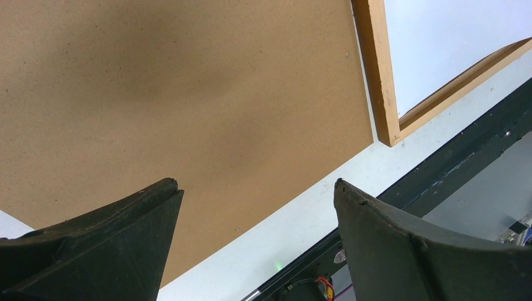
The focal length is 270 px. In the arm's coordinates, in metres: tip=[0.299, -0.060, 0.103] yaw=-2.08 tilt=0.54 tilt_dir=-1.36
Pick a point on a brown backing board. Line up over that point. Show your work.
Brown backing board: at (202, 92)
Where the gripper would land: (212, 121)
Offset right in the picture ≈ -0.006 m
Offset up in the picture ≈ 0.025 m
Picture right, in the arm's axes = (cos(yaw), sin(yaw)) = (cos(-2.08), sin(-2.08)) = (-0.487, -0.873)
Picture up, in the arm's axes = (-sin(yaw), cos(yaw)) = (0.873, -0.487)
Move = offset right × picture right + offset up × picture up = -0.006 × (-0.487, -0.873) + 0.025 × (0.873, -0.487) = (0.025, -0.007) m
New position = tip + move = (0.299, -0.060) + (0.025, -0.007) = (0.324, -0.067) m
Distance to move = √(0.025² + (-0.007)²) = 0.026 m
Lined up before moving (within 0.02 m)? 0.026 ≥ 0.02, so no
